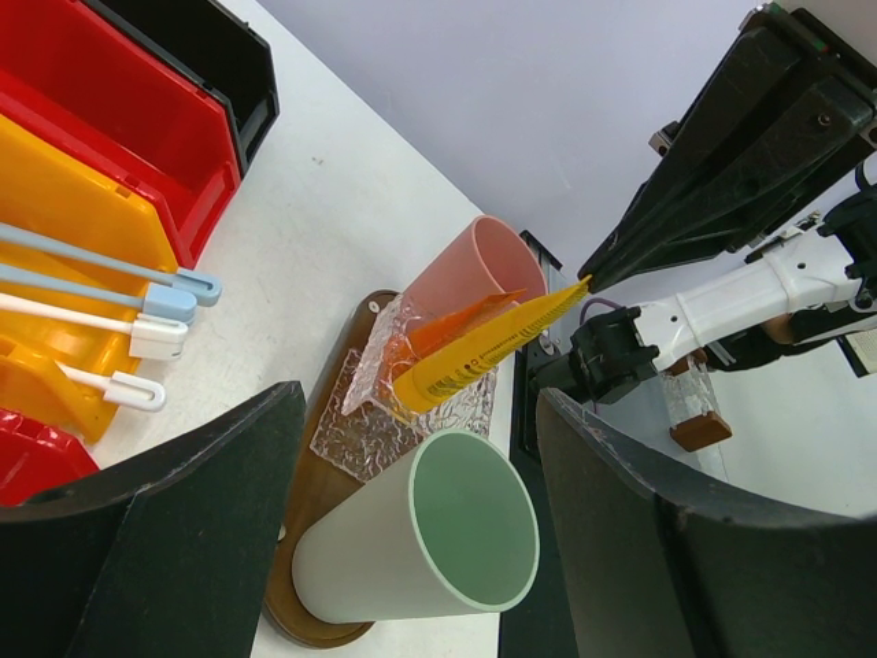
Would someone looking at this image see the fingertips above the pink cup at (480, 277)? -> No.
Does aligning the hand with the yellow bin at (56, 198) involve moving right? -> No.
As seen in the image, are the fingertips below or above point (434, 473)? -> Above.
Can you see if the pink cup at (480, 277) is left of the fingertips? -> No.
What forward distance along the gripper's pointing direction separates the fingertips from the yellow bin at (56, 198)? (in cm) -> 15.9
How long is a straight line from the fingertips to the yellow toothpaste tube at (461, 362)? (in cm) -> 16.3
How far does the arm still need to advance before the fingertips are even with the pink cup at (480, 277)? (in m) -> 0.195
